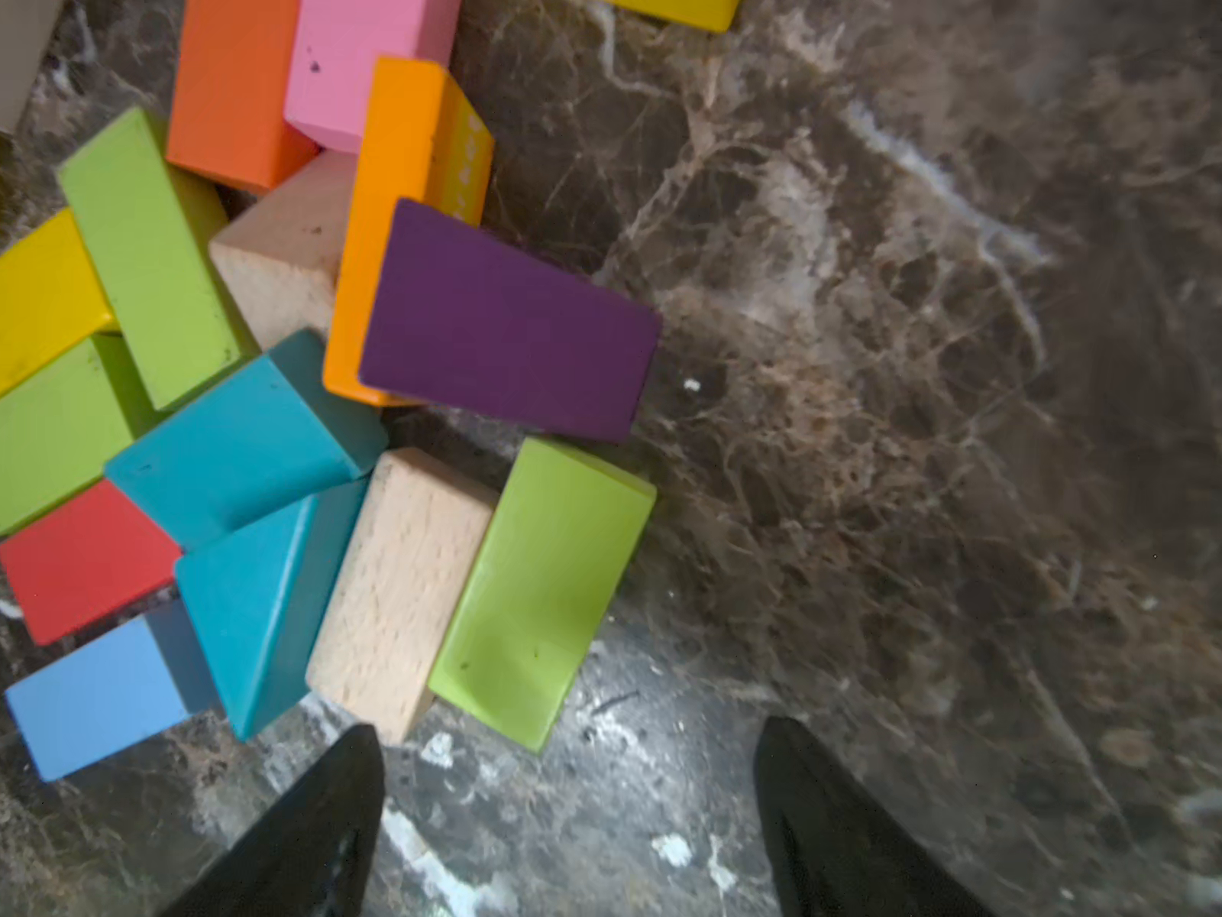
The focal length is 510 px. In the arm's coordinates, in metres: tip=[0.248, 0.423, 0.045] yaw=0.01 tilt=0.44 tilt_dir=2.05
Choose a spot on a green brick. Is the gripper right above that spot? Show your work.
Green brick: pixel (539, 591)
Where the gripper would land: (602, 668)
Gap right in the picture ≈ -0.012 m
Gap up in the picture ≈ 0.022 m
Picture right, in the arm's axes = (cos(yaw), sin(yaw)) = (cos(0.01), sin(0.01)) = (1.000, 0.010)
Picture up, in the arm's axes = (-sin(yaw), cos(yaw)) = (-0.010, 1.000)
Move = gap right × picture right + gap up × picture up = -0.012 × (1.000, 0.010) + 0.022 × (-0.010, 1.000) = (-0.012, 0.022) m
New position = tip + move = (0.248, 0.423) + (-0.012, 0.022) = (0.236, 0.445) m
Distance to move = √((-0.012)² + 0.022²) = 0.025 m
Lined up (within 0.02 m)? 0.025 ≥ 0.02, so no
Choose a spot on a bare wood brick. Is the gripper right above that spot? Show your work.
Bare wood brick: pixel (398, 587)
Where the gripper would land: (602, 668)
Gap right in the picture ≈ -0.046 m
Gap up in the picture ≈ 0.019 m
Picture right, in the arm's axes = (cos(yaw), sin(yaw)) = (cos(0.01), sin(0.01)) = (1.000, 0.010)
Picture up, in the arm's axes = (-sin(yaw), cos(yaw)) = (-0.010, 1.000)
Move = gap right × picture right + gap up × picture up = -0.046 × (1.000, 0.010) + 0.019 × (-0.010, 1.000) = (-0.046, 0.019) m
New position = tip + move = (0.248, 0.423) + (-0.046, 0.019) = (0.202, 0.442) m
Distance to move = √((-0.046)² + 0.019²) = 0.050 m
Lined up (within 0.02 m)? 0.050 ≥ 0.02, so no
